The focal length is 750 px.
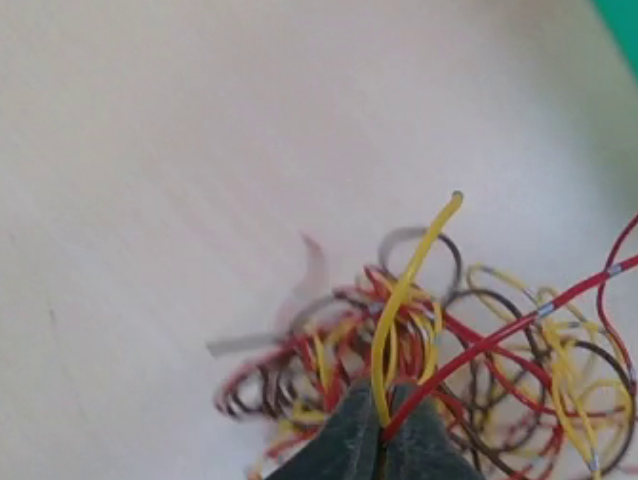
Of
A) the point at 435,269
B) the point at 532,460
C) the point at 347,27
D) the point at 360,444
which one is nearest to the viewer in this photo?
the point at 360,444

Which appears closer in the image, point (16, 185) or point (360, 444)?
point (360, 444)

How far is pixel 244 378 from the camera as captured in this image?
0.27 m

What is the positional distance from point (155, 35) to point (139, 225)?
2.90 inches

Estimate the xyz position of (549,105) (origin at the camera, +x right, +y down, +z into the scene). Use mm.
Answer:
(86, -50, 274)

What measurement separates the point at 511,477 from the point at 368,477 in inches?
6.54

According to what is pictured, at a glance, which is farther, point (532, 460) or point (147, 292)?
point (147, 292)

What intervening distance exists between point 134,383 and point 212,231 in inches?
2.45

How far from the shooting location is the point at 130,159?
29.4 centimetres

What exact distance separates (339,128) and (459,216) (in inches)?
2.19

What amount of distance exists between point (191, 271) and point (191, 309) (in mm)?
14

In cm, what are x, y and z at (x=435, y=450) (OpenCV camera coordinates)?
(1.6, 2.9, 10.1)

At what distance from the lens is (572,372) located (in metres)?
0.25

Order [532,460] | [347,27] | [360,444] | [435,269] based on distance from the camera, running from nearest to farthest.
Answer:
[360,444] < [532,460] < [435,269] < [347,27]

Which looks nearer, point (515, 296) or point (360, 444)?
point (360, 444)

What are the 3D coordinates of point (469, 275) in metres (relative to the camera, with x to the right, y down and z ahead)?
(0.055, 0.013, 0.266)

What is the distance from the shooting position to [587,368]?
0.25 metres

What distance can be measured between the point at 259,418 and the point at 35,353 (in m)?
0.09

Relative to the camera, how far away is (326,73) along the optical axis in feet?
0.95

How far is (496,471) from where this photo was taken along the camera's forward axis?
0.25 m

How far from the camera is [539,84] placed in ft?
0.90

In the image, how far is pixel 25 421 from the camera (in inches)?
11.05

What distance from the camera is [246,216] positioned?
0.928ft
